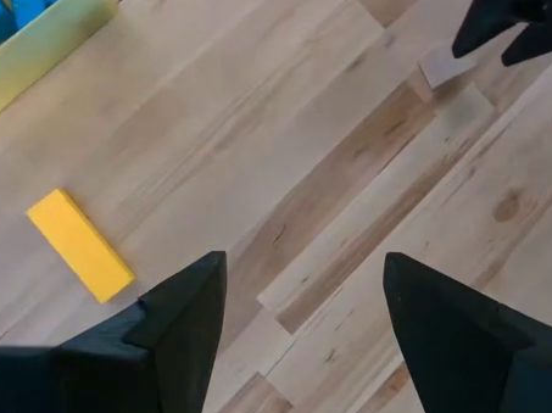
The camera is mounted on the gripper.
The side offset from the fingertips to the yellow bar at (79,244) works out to 16 cm to the left.
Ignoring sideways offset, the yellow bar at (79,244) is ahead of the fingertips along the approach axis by 17 cm.
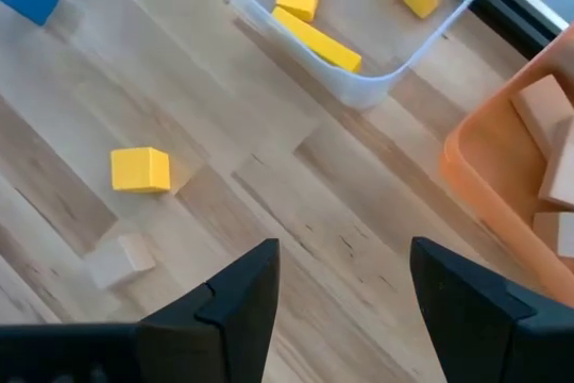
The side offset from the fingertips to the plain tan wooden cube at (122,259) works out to 15 cm to the left.
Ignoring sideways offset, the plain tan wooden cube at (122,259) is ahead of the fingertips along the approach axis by 11 cm.
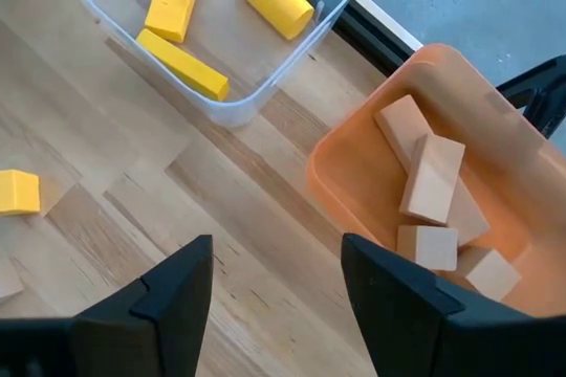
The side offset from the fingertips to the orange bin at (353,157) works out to 7 cm to the right.
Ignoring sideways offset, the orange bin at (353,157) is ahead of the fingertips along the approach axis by 18 cm.
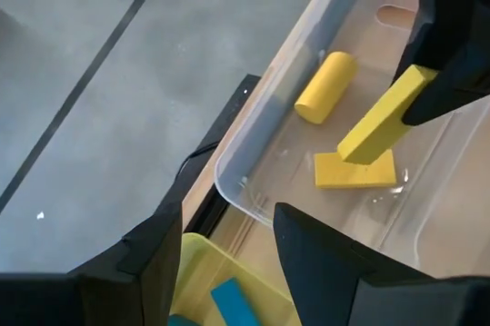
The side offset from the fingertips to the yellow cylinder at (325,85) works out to 9 cm to the right.
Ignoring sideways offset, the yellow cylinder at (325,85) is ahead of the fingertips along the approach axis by 17 cm.
